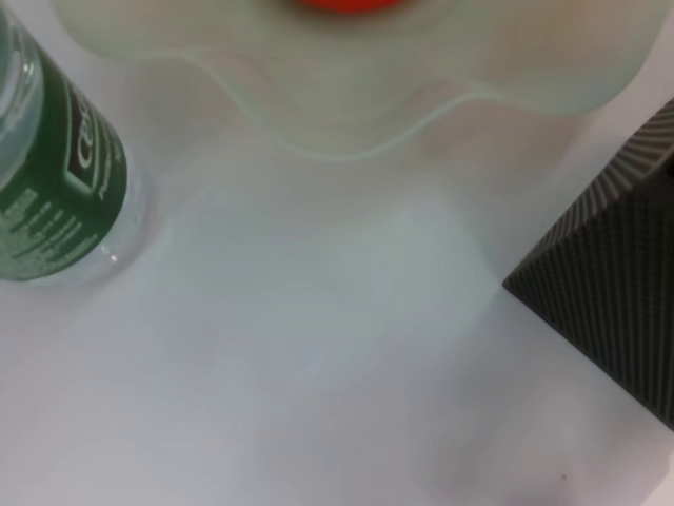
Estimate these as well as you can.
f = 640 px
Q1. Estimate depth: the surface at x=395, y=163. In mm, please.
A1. ~222 mm

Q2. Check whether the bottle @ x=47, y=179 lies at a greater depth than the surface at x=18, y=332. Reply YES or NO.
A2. NO

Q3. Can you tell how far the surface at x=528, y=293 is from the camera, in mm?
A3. ~200 mm

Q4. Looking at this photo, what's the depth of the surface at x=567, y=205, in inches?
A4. ~8.6 in

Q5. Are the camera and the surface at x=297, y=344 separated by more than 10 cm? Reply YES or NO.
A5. YES

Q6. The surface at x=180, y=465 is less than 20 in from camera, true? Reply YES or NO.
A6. YES

